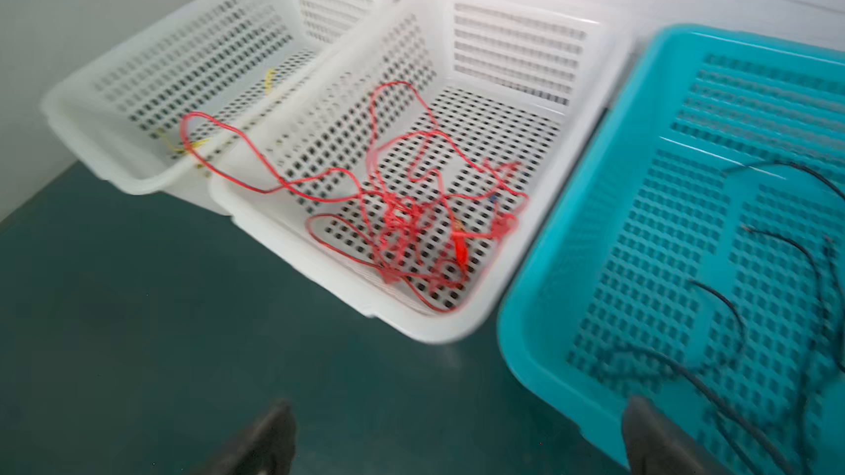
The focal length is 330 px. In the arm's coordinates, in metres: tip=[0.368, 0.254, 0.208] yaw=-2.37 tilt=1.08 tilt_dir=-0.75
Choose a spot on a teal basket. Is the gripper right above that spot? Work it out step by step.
Teal basket: at (533, 366)
Going straight down, the gripper lands at: (478, 452)
Gap right in the image: about 0.036 m
Gap up in the image: about 0.033 m
Image right, in the arm's axes = (cos(yaw), sin(yaw)) = (cos(-2.37), sin(-2.37)) = (-0.717, -0.697)
Image up, in the arm's axes = (-sin(yaw), cos(yaw)) = (0.697, -0.717)
Move = gap right * image right + gap up * image up = 0.036 * (-0.717, -0.697) + 0.033 * (0.697, -0.717) = (-0.003, -0.049) m
Target = tip + move = (0.368, 0.254) + (-0.003, -0.049) = (0.365, 0.205) m
Distance to move = sqrt((-0.003)^2 + (-0.049)^2) = 0.049 m
Lined up (within 0.02 m)? 0.049 >= 0.02, so no
